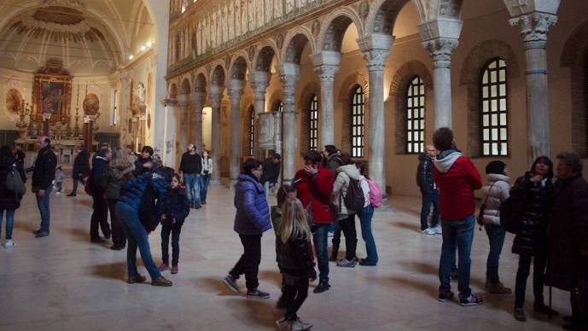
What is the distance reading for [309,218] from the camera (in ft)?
14.1

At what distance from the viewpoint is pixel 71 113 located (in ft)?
142

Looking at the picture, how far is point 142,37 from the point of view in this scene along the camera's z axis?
34.8m

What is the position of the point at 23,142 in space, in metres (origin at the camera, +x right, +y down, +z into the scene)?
(-17.33, -1.45, 32.44)

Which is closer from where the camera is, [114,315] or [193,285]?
[114,315]

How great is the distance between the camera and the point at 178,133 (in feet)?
94.2

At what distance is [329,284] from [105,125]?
4155cm

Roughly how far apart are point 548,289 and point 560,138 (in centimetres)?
951

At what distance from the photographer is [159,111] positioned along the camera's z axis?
95.4 ft

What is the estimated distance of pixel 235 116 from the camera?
21.4 meters

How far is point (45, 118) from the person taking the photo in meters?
35.3

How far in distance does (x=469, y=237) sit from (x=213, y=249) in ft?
13.3

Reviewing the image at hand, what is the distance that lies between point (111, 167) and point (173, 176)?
5.67ft

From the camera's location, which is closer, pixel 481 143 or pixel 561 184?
pixel 561 184

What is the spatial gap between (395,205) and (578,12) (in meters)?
6.92

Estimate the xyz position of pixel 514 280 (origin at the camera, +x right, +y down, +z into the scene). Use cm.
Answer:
(252, 132, 579)

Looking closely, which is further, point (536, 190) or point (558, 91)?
point (558, 91)

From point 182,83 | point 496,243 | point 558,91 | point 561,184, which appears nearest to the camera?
point 561,184

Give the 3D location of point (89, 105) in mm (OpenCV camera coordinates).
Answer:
(-17541, -5150, 43406)

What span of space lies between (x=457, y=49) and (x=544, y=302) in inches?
519

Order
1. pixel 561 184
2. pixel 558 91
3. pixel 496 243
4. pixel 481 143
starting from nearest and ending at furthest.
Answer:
pixel 561 184
pixel 496 243
pixel 558 91
pixel 481 143

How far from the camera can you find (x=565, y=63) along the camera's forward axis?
43.9 ft

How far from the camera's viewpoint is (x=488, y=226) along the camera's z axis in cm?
517
